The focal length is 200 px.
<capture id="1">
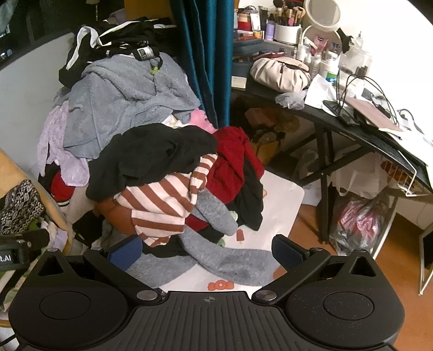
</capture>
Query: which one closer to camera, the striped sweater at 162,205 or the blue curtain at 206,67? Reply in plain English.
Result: The closer one is the striped sweater.
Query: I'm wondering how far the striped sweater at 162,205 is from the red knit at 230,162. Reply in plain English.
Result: Roughly 21.3 centimetres.
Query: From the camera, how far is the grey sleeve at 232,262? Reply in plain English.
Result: 45.7 centimetres.
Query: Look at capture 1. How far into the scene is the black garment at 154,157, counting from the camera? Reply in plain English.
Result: I'd estimate 33.8 centimetres.
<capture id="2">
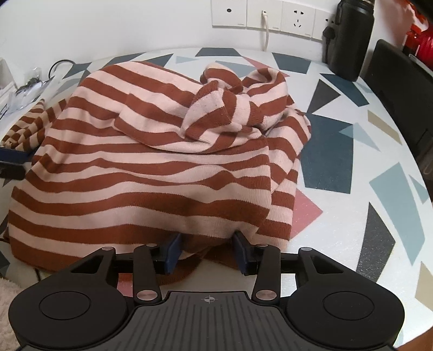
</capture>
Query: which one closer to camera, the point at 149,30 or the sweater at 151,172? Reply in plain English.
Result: It looks like the sweater at 151,172 is nearer.
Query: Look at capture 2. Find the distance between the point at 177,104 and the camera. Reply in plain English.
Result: The camera is 19.8 centimetres from the point at 177,104.
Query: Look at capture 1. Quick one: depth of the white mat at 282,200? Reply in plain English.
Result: Depth: 61.4 centimetres.
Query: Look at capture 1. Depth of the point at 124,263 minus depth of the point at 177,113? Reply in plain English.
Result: I'd say -46.3 centimetres.
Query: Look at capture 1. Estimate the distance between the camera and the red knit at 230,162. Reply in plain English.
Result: 49.5 centimetres, roughly.
